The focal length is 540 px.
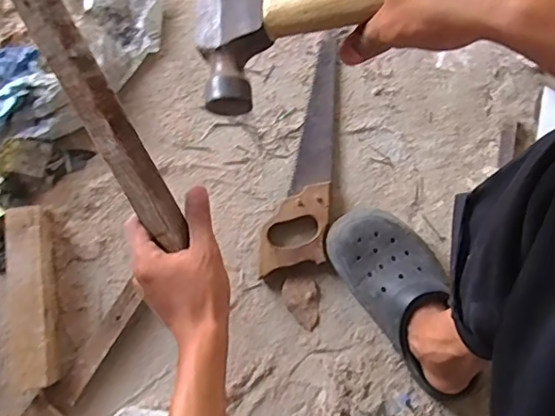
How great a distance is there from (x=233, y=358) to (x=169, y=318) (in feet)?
1.047

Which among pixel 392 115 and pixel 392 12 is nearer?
pixel 392 12

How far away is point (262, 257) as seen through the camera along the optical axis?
763 millimetres

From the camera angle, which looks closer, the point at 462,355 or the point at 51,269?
the point at 462,355

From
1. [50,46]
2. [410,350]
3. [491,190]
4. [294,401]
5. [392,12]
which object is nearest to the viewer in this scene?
[392,12]

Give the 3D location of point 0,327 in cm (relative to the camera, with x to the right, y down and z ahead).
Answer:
(-38.5, 16.4, 79.9)

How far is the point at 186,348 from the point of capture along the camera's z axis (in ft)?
1.481

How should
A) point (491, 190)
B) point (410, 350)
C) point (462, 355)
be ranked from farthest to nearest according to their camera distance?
point (410, 350) > point (462, 355) > point (491, 190)

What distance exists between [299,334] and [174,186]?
277 millimetres

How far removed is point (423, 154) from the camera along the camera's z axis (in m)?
0.785

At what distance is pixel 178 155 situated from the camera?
81.0 centimetres

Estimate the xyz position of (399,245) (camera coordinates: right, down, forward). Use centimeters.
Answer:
(16.1, 4.8, 71.6)

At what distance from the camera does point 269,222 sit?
76.9cm

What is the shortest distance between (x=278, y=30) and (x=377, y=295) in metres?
0.444

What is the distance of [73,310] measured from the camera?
2.636 ft

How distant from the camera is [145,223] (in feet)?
1.603

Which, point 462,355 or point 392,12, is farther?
point 462,355

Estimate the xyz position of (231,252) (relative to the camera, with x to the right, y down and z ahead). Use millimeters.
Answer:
(-64, 62, 789)

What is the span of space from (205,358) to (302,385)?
356mm

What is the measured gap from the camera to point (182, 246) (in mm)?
480

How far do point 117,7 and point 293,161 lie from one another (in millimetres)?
360

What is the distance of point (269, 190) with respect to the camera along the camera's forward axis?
2.617 ft

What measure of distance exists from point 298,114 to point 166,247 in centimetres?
38.4
